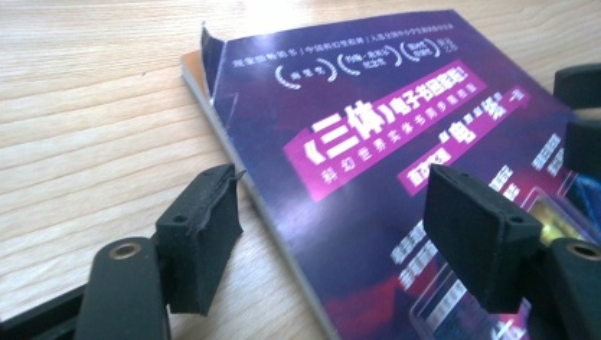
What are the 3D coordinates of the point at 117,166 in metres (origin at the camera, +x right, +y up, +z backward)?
(-0.062, 0.001, -0.105)

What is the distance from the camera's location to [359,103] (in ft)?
0.444

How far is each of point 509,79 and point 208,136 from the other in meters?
0.170

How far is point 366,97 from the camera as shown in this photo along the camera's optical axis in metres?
0.139

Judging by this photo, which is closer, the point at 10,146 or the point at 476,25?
the point at 10,146

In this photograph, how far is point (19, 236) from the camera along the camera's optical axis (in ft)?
0.286

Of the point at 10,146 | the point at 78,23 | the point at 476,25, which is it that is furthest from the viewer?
the point at 476,25

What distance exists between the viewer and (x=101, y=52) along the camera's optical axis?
0.425 feet

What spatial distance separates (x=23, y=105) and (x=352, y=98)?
0.124 meters

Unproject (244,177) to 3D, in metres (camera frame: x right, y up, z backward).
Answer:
(-0.019, -0.003, -0.103)

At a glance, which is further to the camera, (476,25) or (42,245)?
(476,25)

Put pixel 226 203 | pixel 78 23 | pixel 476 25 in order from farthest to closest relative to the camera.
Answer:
pixel 476 25, pixel 78 23, pixel 226 203

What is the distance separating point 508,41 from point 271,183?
8.58 inches

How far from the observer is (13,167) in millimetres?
97

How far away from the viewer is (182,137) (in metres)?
0.117

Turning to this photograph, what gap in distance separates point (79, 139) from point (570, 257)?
13.8 cm

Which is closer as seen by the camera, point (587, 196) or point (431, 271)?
point (431, 271)

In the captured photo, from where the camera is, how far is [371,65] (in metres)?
0.152

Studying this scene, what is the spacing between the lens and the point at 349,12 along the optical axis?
192 millimetres

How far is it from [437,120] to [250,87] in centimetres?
8.5

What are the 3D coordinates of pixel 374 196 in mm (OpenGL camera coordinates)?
(26, -9, -111)

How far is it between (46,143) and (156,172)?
0.037 m

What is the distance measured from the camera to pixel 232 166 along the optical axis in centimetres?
9.2
